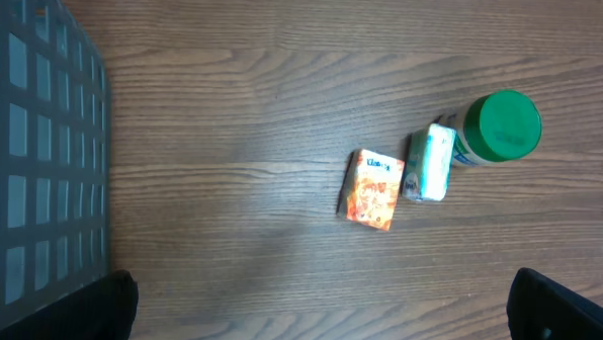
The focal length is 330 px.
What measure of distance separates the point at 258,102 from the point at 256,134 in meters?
0.034

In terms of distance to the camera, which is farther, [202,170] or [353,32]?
[353,32]

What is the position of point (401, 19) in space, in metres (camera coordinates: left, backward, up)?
(-0.117, -0.383, 0.177)

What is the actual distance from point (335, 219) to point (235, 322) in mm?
148

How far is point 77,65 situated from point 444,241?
382 millimetres

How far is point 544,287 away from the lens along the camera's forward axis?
7.7 cm

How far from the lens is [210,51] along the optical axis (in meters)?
0.353

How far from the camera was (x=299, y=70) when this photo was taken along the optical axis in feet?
1.191

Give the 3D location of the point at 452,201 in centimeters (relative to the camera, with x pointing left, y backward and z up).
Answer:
(-17.5, -37.3, -3.7)

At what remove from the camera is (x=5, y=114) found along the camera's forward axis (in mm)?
158

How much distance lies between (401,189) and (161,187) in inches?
10.05

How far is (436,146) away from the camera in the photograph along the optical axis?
1.049 feet

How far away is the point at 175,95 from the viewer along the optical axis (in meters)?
0.345

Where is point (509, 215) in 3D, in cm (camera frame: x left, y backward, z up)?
(-24.7, -38.0, -5.3)

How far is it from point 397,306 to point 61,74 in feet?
1.192

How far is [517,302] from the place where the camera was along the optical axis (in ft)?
0.289

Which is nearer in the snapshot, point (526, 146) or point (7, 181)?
point (7, 181)

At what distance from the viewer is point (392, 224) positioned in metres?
0.362

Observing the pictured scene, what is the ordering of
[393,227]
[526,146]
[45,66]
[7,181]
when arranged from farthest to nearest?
[393,227] > [526,146] > [45,66] > [7,181]

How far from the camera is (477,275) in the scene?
1.211 feet

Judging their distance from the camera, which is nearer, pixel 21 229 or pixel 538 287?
pixel 538 287

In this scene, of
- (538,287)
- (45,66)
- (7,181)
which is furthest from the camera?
(45,66)

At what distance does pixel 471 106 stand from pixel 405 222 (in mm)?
139
